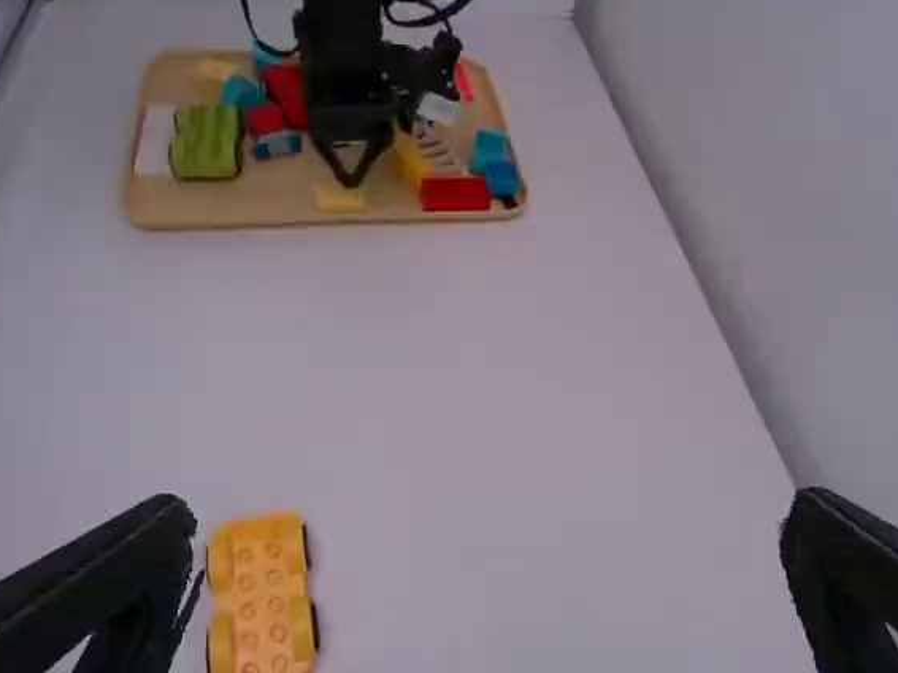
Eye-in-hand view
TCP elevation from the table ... 0.344m
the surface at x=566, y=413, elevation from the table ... 0.000m
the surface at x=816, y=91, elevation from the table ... 0.197m
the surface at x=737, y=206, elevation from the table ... 0.069m
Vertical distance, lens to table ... 0.439m
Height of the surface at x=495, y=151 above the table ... 0.023m
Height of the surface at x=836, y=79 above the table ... 0.215m
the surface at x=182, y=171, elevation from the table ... 0.017m
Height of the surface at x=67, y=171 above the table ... 0.000m
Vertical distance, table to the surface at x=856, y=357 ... 0.094m
